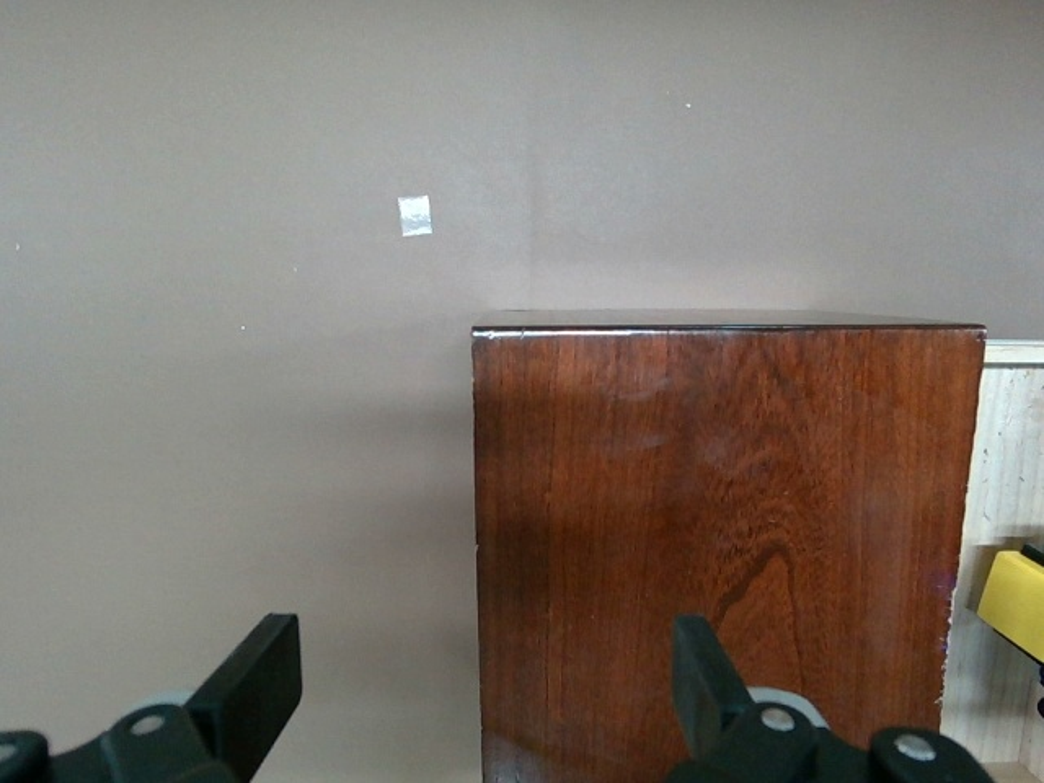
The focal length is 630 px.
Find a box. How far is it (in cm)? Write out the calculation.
Location: (720, 521)
Edges: (477, 556), (958, 552)
Span in pixels = √((958 - 477)² + (556 - 552)²) = 481 px
Actual span ≈ 25.5 cm
Distance = focal length · actual span / span in pixels = 630 · 25.5 / 481 = 33.4 cm
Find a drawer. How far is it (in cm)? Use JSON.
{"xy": [1008, 433], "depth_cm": 42.0}
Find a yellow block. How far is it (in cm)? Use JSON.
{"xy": [1015, 601], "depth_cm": 39.0}
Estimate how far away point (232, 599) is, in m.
0.55
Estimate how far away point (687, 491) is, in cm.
32.4
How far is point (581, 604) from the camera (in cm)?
33.4
